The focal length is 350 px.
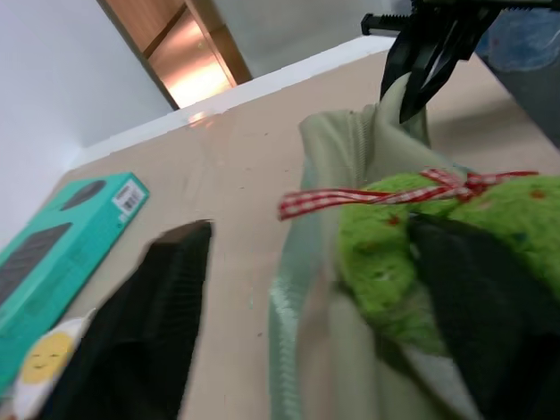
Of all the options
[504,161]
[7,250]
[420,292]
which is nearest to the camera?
[420,292]

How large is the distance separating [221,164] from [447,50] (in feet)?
1.145

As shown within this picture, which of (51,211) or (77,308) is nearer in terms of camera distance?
(77,308)

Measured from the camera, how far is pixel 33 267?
1.379 feet

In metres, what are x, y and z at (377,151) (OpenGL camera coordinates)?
(0.052, 0.032, -0.189)

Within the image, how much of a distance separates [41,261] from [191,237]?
0.430 metres

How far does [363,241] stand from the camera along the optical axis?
104 mm

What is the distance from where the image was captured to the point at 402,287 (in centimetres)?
9.8

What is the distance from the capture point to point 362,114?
0.199m

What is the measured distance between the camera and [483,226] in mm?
89

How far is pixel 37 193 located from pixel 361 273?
77.7cm

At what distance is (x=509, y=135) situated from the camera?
331 millimetres

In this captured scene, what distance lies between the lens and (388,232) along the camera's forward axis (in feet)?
0.334

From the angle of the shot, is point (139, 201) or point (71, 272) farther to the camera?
point (139, 201)

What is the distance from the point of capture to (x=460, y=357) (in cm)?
7.4

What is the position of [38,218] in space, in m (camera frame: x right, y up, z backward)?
(-0.359, -0.013, -0.521)

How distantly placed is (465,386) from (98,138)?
3.192 feet

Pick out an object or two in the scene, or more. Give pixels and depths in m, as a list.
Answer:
- green plush keychain (397,237): 0.101 m
